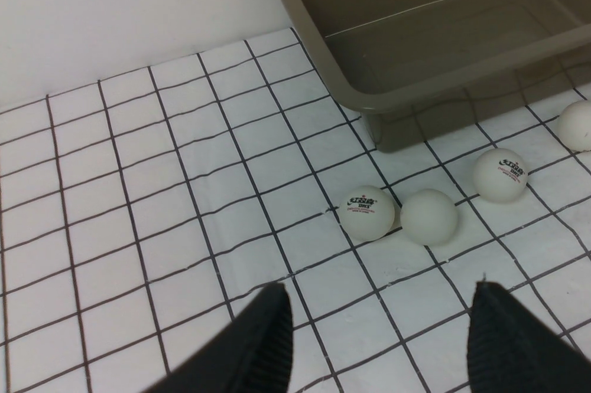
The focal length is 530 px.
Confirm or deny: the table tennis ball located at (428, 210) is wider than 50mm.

No.

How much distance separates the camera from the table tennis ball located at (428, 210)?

Looks like 35.8cm.

